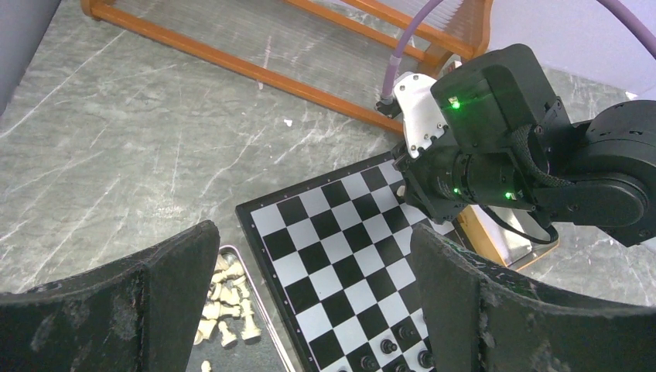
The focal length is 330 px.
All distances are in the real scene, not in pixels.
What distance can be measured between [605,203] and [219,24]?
521mm

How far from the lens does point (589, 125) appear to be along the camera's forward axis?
245 mm

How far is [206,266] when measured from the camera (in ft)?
0.44

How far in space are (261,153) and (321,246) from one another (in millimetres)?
148

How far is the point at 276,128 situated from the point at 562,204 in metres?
0.35

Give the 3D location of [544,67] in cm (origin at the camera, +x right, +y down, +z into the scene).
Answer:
(47.2, -26.2, 71.6)

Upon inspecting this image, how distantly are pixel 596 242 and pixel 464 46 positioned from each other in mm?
430

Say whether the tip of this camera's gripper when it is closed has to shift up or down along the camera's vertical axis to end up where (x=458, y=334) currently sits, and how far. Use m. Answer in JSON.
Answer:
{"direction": "down", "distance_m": 0.024}

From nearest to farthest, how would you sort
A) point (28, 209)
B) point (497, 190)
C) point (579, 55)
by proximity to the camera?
1. point (497, 190)
2. point (28, 209)
3. point (579, 55)

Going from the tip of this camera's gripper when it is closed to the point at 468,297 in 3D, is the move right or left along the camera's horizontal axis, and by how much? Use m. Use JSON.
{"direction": "right", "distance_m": 0.044}

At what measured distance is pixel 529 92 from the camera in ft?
0.73

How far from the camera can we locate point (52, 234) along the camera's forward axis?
346mm

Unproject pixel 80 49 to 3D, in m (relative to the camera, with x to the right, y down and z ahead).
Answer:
(-0.320, -0.180, 0.429)

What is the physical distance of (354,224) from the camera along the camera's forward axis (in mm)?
431

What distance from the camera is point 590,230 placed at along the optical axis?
1.877 ft

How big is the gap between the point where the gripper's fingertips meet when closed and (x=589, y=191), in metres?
0.17

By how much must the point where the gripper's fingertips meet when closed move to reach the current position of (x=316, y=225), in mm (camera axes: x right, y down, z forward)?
(-7, 29, 266)

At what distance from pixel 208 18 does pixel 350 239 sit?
0.39 metres

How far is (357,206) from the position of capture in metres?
0.44

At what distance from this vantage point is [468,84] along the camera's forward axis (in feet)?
0.77

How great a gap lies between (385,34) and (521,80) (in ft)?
1.33

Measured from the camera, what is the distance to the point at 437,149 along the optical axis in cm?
33.9

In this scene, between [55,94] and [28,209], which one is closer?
[28,209]

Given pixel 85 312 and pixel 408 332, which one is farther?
pixel 408 332

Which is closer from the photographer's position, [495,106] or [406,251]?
[495,106]

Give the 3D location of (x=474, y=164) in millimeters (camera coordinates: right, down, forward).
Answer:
(126, -20, 284)

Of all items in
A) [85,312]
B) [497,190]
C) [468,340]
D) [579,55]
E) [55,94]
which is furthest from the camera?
[579,55]
